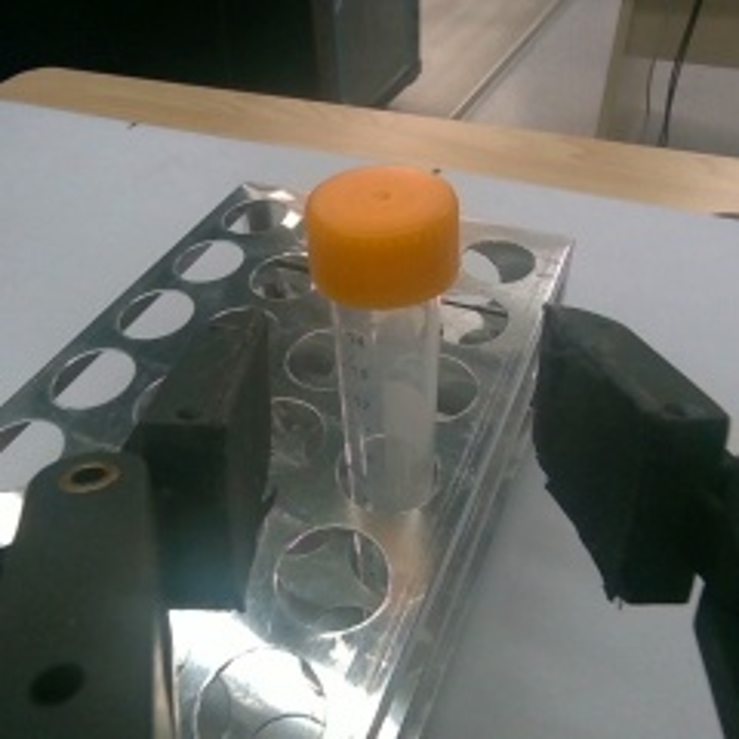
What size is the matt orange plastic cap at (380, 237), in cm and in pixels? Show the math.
Physical size ≈ 2.0 cm
Edges: (309, 237), (457, 237)
Size in the image = 457 - 309 = 148 px
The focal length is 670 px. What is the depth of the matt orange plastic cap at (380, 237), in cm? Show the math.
Distance = focal length * physical size / size in the image = 670 * 2.0 / 148 = 9.1 cm
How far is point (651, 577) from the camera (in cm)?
8.3
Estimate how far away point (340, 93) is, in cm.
160.2
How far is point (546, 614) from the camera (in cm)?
17.9
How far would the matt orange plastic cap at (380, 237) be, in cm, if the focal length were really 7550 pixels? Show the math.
Distance = focal length * physical size / size in the image = 7550 * 2.0 / 148 = 102.0 cm
